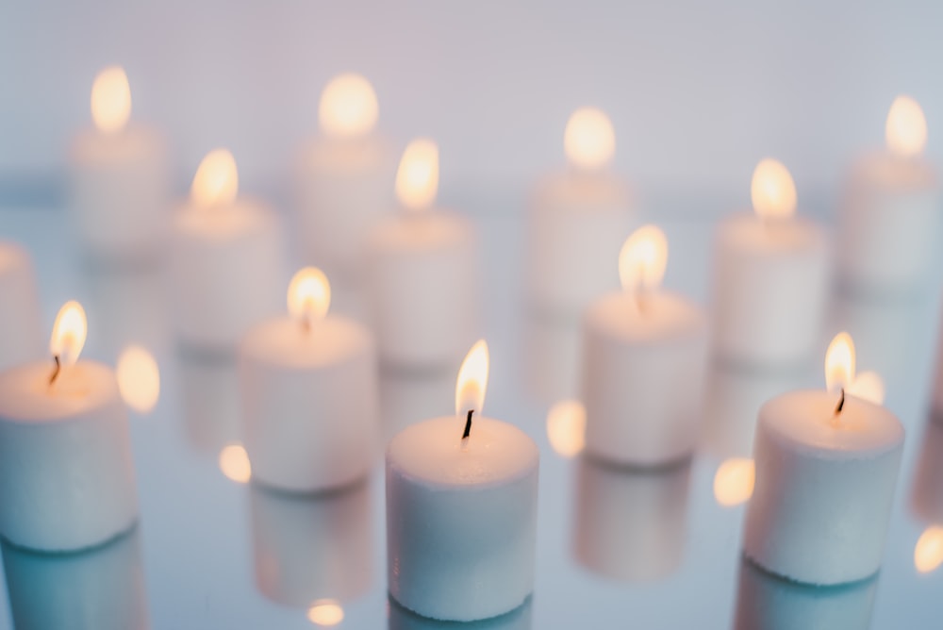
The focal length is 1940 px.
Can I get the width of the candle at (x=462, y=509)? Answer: Approx. 37 mm
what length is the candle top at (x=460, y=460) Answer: Approx. 38 mm
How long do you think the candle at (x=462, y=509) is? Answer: Approx. 70 mm
